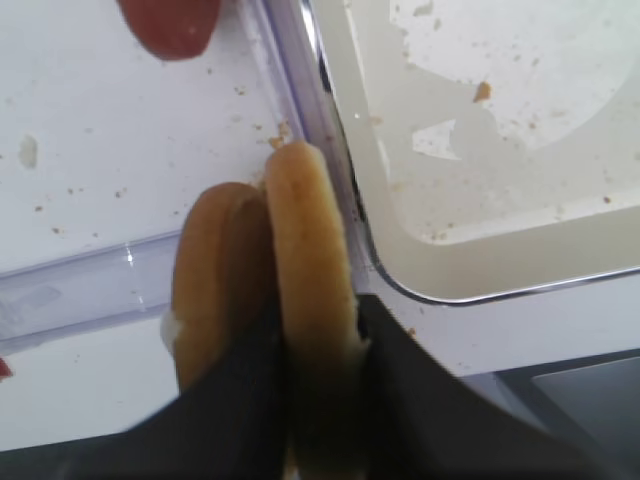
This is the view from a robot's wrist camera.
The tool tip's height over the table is 71 mm.
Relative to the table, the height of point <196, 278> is 75 mm.
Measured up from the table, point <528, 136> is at 0 mm.
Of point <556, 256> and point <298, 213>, point <298, 213> is higher.
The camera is 166 mm above the table.
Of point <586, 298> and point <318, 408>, point <318, 408> is higher.
